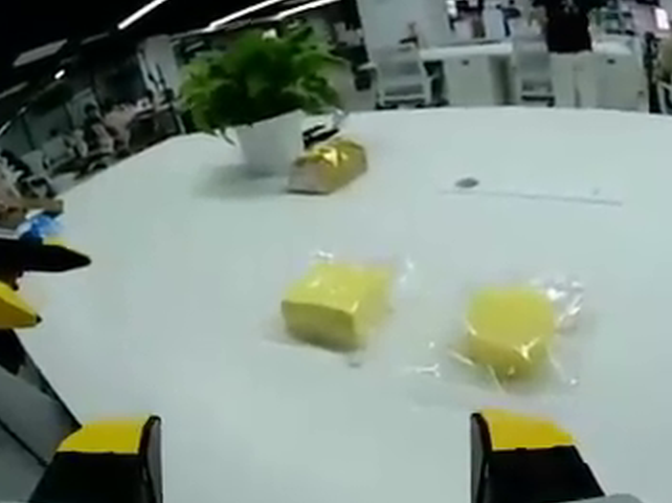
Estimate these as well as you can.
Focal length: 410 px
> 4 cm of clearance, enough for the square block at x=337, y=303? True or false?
False.
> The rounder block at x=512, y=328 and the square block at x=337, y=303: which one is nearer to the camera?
The rounder block.
